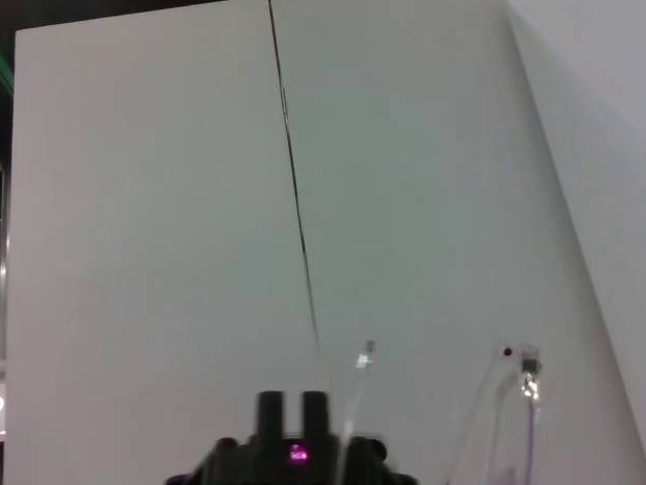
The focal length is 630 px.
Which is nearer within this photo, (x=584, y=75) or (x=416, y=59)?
(x=584, y=75)

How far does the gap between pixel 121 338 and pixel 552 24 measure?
696 millimetres

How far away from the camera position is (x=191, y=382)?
793 millimetres

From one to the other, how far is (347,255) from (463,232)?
165 mm

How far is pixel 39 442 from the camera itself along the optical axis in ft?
2.51

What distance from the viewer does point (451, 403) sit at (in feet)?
2.60

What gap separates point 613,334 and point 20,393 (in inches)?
29.15

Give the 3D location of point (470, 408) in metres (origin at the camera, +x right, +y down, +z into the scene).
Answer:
(0.184, 0.208, 0.790)

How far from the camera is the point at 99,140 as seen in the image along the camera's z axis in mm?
907

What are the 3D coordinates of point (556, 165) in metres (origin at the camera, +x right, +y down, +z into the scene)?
(0.326, -0.108, 0.886)

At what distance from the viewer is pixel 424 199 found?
881 millimetres

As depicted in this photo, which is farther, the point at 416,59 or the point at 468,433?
the point at 416,59

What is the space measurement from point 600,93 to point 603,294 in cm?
25.2

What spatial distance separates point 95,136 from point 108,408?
38.2cm

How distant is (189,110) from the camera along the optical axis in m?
0.93

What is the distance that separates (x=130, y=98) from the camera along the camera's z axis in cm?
93.1

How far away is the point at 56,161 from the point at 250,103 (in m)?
0.28

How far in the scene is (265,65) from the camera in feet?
3.12

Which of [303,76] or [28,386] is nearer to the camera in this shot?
[28,386]

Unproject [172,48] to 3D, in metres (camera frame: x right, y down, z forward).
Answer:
(-0.226, -0.292, 0.960)

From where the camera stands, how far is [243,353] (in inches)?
31.76
